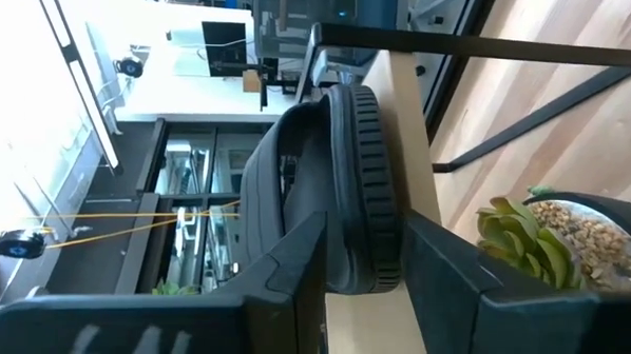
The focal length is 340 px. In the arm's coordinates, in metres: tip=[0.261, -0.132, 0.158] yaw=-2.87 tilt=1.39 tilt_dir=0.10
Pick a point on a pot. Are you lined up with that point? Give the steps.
Pot: pixel (592, 237)
Spot straight below the gripper: (367, 222)
Gap right in the image ≈ -0.018 m (as if seen from straight overhead; perspective puts the point's pixel right of the landing spot)
Gap up in the image ≈ -0.021 m
Image right, in the arm's axes = (cos(yaw), sin(yaw)) = (cos(-2.87), sin(-2.87)) = (-0.963, -0.268)
Image up, in the arm's axes = (-sin(yaw), cos(yaw)) = (0.268, -0.963)
Move = gap right × image right + gap up × image up = -0.018 × (-0.963, -0.268) + (-0.021) × (0.268, -0.963) = (0.012, 0.025) m
New position = tip + move = (0.261, -0.132) + (0.012, 0.025) = (0.273, -0.107) m
Distance to move = √(0.012² + 0.025²) = 0.028 m
Lined up (within 0.02 m)? 0.028 ≥ 0.02, so no
